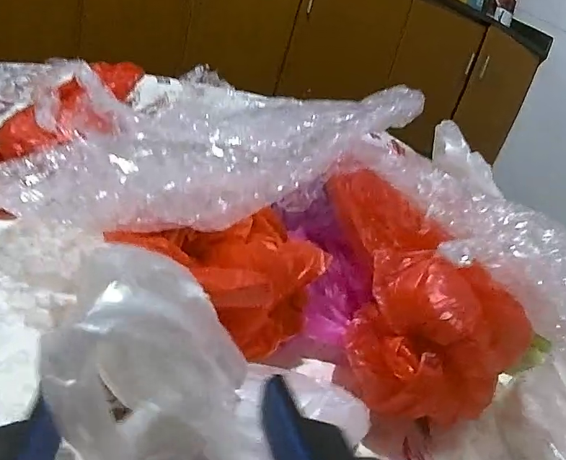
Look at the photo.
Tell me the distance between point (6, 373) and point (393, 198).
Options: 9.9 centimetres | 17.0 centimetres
17.0 centimetres
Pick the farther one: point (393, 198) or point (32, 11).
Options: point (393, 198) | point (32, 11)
point (32, 11)
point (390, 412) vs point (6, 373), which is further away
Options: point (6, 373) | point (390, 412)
point (390, 412)
